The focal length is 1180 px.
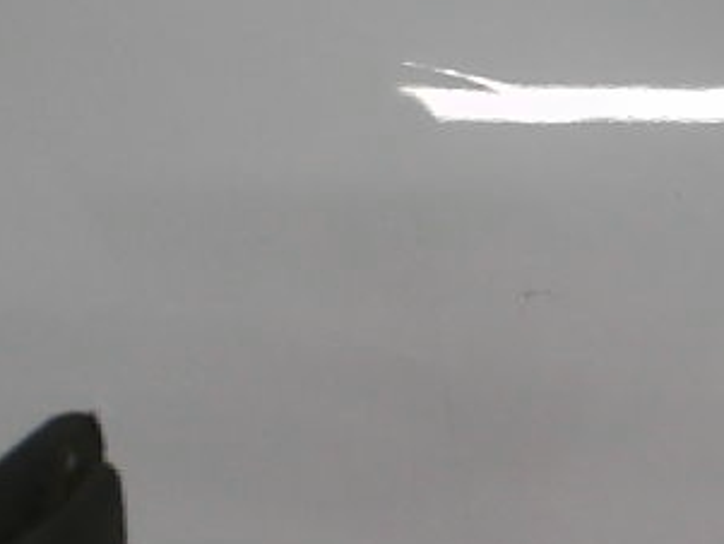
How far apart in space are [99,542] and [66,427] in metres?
0.011

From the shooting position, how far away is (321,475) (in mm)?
387

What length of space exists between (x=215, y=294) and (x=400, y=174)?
0.071 meters

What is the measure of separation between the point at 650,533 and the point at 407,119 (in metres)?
0.150

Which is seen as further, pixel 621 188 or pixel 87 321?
pixel 87 321

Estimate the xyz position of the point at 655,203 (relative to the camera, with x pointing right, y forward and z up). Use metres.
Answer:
(0.092, 0.366, 0.021)

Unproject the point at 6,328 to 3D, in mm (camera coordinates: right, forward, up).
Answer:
(-114, 395, -17)

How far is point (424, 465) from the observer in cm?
38.2

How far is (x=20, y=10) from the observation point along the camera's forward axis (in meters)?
0.385

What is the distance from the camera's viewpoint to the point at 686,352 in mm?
369

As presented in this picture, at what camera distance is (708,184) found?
14.33 inches

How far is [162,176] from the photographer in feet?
1.262

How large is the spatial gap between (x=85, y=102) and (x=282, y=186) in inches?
2.72

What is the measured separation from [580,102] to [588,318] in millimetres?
68

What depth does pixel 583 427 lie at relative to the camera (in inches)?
14.77

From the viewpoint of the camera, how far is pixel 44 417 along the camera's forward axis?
1.298 feet

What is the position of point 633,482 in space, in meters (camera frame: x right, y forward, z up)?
(0.085, 0.375, -0.066)

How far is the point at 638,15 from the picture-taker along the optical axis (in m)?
0.362

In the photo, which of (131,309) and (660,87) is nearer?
(660,87)
